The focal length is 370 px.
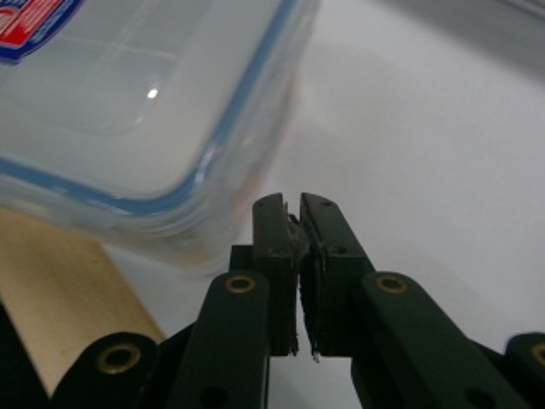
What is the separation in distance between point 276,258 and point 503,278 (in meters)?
0.111

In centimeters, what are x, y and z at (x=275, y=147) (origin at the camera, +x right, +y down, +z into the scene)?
(0.1, -2.8, 18.1)

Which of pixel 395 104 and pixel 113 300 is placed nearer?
pixel 113 300

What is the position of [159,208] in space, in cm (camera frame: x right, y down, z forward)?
(-3.0, 0.1, 9.6)

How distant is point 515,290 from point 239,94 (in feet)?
0.411

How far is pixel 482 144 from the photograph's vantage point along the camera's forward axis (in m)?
0.173

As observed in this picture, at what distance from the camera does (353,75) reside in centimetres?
19.9

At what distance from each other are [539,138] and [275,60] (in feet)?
0.441

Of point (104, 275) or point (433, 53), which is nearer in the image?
point (104, 275)

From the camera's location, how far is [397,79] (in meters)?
0.195

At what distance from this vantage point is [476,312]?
0.140 meters

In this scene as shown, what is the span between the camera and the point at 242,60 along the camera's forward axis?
0.111m

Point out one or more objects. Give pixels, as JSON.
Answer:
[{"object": "container", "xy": [113, 103]}]

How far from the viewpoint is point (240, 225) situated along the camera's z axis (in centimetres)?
16.4

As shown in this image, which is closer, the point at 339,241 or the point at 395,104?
the point at 339,241

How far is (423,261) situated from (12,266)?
0.630 ft

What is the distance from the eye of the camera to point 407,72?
19.7cm

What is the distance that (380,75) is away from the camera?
19.7 cm
